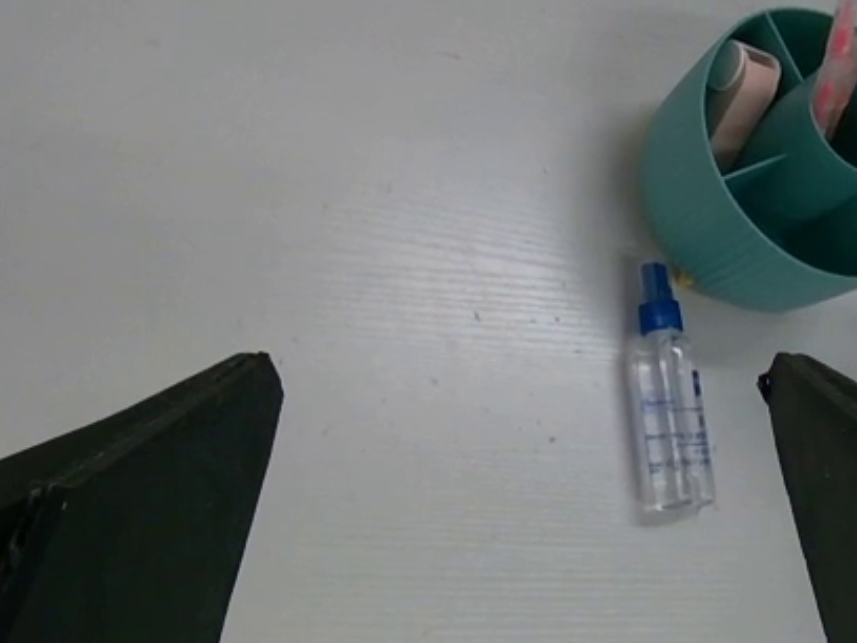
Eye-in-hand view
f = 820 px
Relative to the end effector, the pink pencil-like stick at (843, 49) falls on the right.
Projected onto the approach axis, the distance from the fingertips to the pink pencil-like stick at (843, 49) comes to 23.1 cm.
